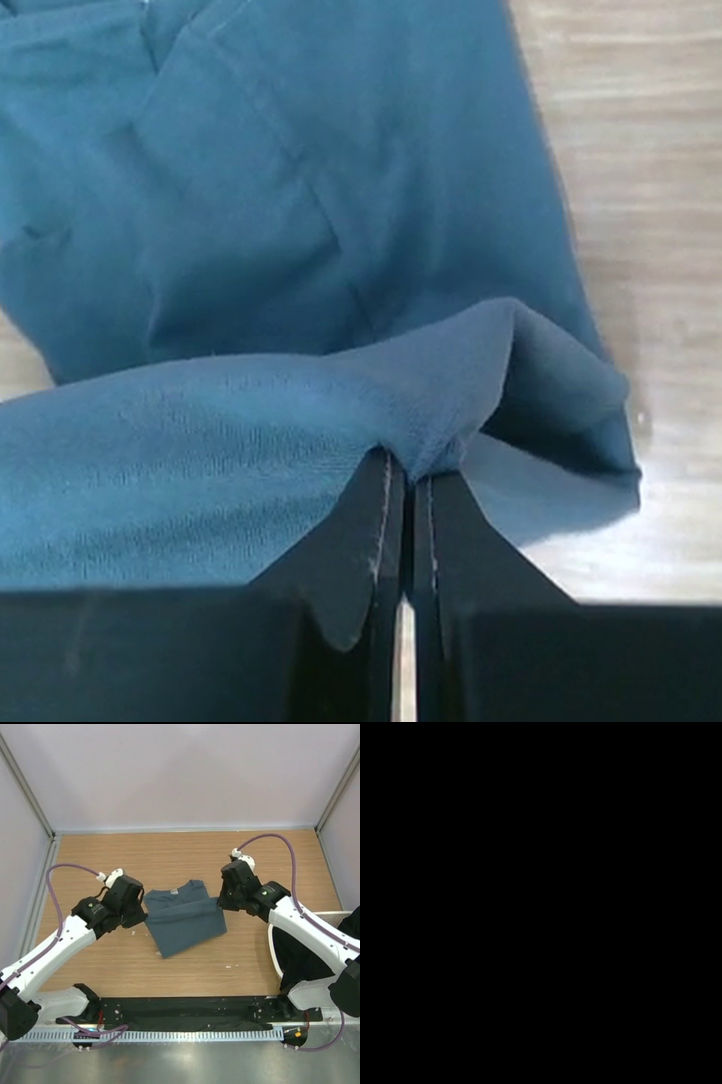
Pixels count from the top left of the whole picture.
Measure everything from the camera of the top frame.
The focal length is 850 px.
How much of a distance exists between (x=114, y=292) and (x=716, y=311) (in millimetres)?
227

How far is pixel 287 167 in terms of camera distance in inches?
12.20

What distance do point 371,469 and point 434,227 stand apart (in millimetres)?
176

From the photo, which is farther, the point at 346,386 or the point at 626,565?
the point at 626,565

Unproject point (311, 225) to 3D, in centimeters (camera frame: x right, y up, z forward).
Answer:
(-1.8, 4.9, 30.9)

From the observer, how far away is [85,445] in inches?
6.84

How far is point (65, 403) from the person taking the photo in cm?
17.9

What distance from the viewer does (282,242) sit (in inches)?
12.31

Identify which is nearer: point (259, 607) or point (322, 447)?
point (259, 607)

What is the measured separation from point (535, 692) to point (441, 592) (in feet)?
0.17

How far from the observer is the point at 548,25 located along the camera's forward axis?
27.6 centimetres

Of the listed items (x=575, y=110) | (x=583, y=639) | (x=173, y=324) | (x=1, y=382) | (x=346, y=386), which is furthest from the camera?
(x=1, y=382)

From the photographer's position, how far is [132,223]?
33.5 centimetres

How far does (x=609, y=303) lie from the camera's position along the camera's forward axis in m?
0.28

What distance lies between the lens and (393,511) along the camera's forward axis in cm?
11.2

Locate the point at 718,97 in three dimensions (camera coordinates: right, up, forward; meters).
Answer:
(0.114, 0.084, 0.261)

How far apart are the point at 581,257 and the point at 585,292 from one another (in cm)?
1.2
